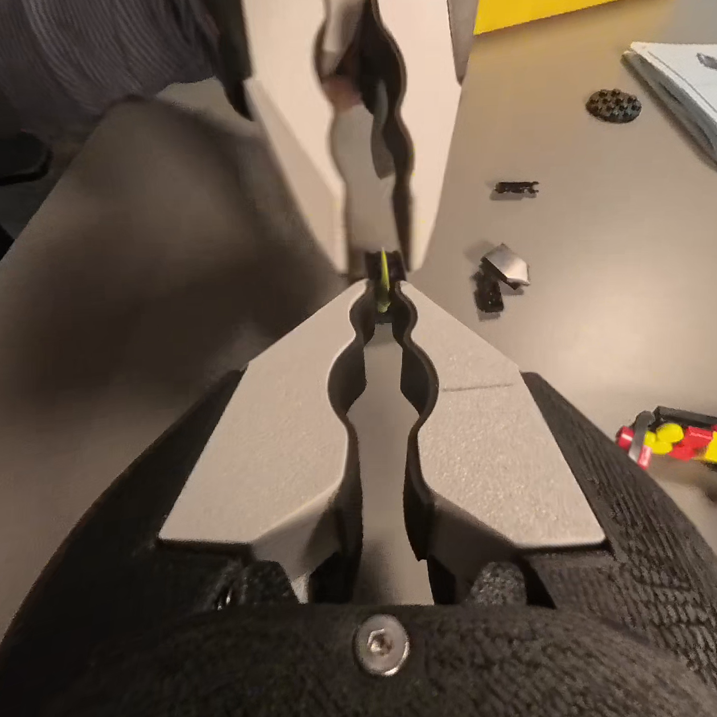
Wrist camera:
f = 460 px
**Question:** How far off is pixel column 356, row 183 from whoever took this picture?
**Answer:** Approx. 25 centimetres

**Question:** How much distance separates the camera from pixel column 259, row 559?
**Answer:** Approx. 7 centimetres

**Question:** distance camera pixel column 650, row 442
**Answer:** Approx. 15 centimetres

